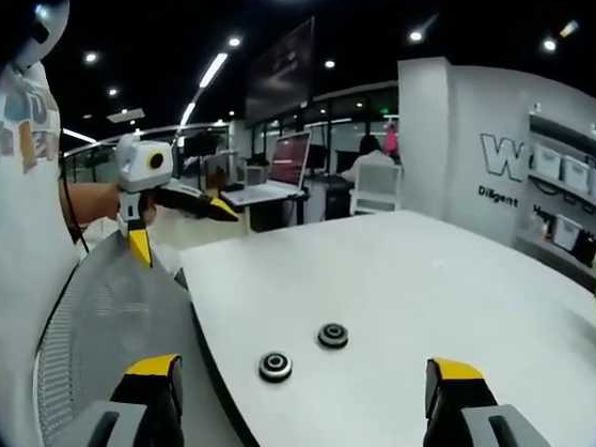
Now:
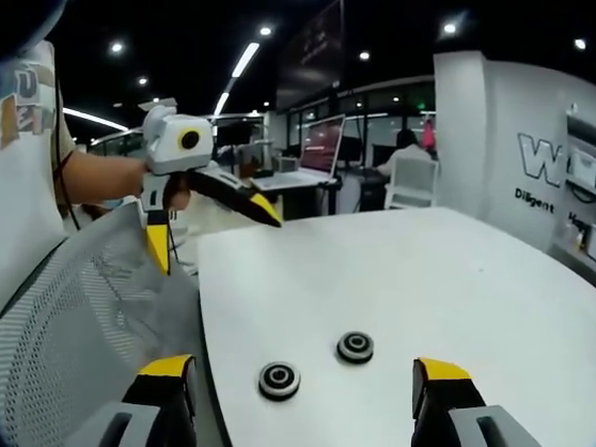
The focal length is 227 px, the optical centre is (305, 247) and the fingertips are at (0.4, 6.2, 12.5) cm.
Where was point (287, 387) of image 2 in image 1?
[283, 370]
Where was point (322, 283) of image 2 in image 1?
[298, 286]
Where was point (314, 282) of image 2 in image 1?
[291, 286]
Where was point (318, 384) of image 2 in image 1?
[305, 367]
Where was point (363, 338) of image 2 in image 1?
[339, 328]
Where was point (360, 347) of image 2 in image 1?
[337, 334]
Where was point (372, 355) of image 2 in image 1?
[347, 341]
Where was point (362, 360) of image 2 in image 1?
[339, 345]
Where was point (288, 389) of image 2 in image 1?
[283, 372]
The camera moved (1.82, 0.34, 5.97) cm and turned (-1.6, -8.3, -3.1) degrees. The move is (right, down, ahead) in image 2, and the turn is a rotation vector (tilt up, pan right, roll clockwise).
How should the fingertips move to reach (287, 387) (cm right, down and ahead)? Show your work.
In image 1: (283, 370)
Lens distortion: too large to triangulate
Estimated depth ≈ 18.9 cm
Right of the camera ≈ -1.7 cm
Down from the camera ≈ 13.5 cm
Offset = (right, down, depth) − fingertips = (-1.7, 13.5, 18.9) − (0.4, 6.2, 12.5) = (-2.1, 7.3, 6.4) cm
Is that point where the fingertips would close? no
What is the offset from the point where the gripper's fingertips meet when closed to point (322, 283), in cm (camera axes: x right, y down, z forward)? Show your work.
In image 1: (298, 286)
Lens distortion: small
With the camera's turn undone = (298, 286) rotated by (1.6, 8.3, 3.1) degrees = (329, 280)
Disparity in x = 329 − 322 = 7 px, too small to triangulate
Estimated depth ≈ 39.0 cm
Right of the camera = (x − centre x) × depth / focal length = (322 − 305) × 39.0 / 227 = 2.9 cm
Down from the camera = (y − centre y) × depth / focal length = (283 − 247) × 39.0 / 227 = 6.2 cm
Offset = (right, down, depth) − fingertips = (2.9, 6.2, 39.0) − (0.4, 6.2, 12.5) = (2.5, 0.0, 26.5) cm
Is that point where the fingertips would close? no
